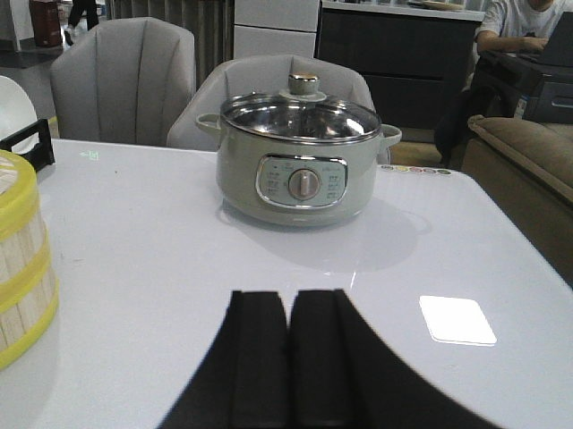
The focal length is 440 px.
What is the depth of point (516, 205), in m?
1.359
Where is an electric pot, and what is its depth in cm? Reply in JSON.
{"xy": [299, 147], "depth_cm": 55.8}
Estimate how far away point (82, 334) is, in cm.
42.8
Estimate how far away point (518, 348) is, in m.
0.453
